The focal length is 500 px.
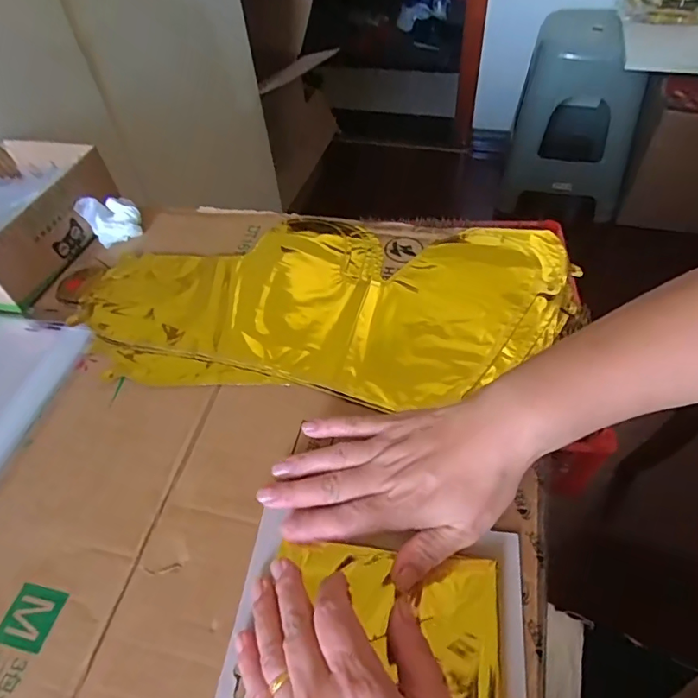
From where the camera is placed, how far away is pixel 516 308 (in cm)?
43.8

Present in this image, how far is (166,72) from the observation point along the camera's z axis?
134.2cm

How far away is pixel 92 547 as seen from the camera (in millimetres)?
329

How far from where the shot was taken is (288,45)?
1638 mm

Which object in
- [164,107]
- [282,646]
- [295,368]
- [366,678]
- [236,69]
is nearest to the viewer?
[366,678]

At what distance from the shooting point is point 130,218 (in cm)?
53.9

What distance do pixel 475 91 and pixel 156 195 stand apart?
1439 mm

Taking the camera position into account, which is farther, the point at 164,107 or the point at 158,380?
the point at 164,107

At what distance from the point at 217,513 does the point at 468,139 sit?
2104 millimetres

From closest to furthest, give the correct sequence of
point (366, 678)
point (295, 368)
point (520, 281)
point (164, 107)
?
point (366, 678) → point (295, 368) → point (520, 281) → point (164, 107)

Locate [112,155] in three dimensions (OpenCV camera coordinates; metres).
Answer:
(-0.716, -0.585, 1.529)

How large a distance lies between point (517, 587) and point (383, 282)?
272mm

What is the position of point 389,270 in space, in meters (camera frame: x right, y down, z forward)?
(0.038, -0.074, 0.477)

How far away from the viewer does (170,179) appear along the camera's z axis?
160.8cm

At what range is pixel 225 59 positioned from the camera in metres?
1.293

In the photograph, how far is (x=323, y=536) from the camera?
31.4 centimetres

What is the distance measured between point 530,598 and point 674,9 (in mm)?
1965

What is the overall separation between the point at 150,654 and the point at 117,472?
12.4cm

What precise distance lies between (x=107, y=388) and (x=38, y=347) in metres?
0.093

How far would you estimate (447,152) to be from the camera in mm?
2130

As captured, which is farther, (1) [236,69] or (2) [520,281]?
(1) [236,69]

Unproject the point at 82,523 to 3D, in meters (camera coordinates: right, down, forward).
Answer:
(-0.179, 0.118, 0.340)
